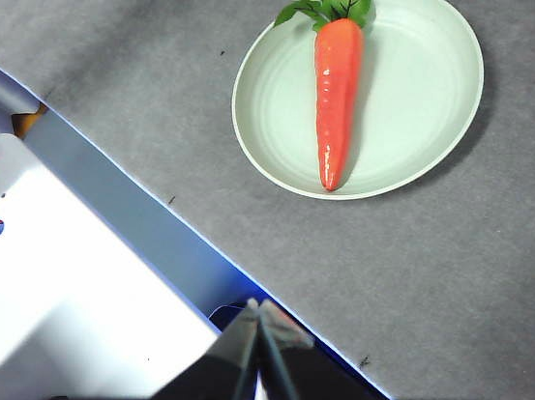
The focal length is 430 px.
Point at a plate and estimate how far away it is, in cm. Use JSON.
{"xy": [407, 107], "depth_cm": 35.4}
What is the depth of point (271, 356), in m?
0.102
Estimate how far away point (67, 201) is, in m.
0.441
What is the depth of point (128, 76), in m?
0.462
